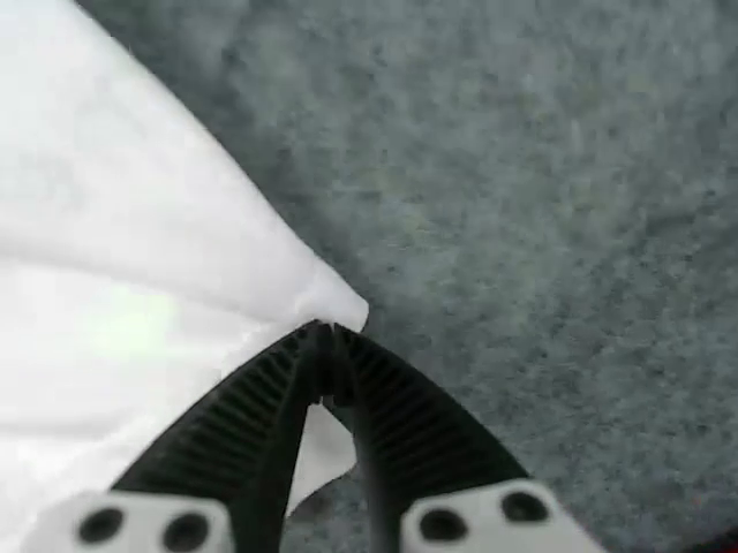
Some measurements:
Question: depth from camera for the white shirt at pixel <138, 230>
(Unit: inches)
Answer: around 5 in

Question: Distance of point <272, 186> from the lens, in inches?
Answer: around 5 in

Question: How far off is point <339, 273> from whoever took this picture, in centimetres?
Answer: around 13 cm

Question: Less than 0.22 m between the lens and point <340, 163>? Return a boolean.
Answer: true

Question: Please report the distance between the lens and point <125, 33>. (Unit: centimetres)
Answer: around 11 cm

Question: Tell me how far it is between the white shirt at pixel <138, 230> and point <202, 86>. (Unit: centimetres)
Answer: around 4 cm

